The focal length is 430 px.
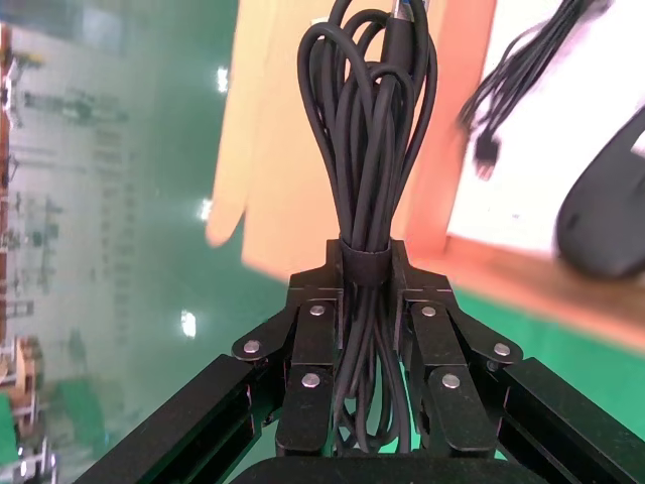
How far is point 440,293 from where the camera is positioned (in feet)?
0.421

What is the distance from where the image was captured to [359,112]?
128 millimetres

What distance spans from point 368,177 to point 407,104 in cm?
2.4

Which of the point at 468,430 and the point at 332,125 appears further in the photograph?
the point at 332,125

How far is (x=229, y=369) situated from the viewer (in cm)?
9.9

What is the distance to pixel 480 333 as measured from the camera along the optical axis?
0.364ft

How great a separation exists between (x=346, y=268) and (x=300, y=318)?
36mm

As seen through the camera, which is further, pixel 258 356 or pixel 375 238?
pixel 375 238

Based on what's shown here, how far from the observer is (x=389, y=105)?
0.125m

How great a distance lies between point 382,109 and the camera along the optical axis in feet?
0.407

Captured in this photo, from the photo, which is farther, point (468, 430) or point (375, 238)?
point (375, 238)

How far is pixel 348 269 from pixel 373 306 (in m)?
0.016

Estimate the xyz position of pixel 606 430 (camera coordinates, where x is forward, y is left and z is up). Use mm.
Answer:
(82, -54, -36)

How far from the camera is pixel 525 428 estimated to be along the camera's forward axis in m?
0.095

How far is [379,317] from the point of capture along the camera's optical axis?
0.151 meters

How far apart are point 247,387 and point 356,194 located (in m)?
0.070

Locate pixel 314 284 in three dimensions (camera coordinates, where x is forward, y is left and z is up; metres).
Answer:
(0.134, 0.002, -0.013)
